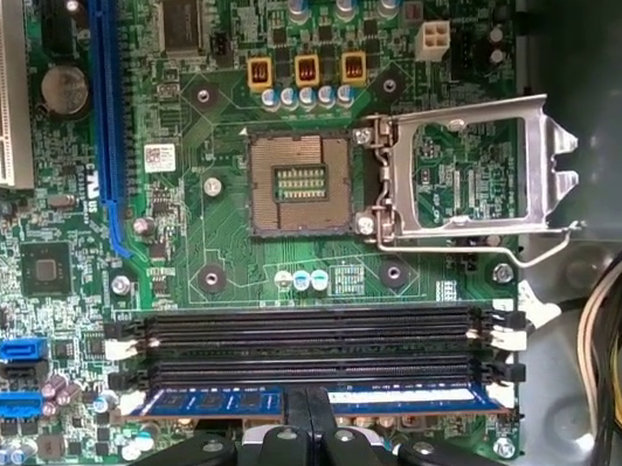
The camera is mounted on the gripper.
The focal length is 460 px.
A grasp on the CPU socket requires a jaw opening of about 4 cm.
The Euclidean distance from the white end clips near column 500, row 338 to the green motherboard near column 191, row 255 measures 13 cm.
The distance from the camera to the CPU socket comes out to 19 cm.
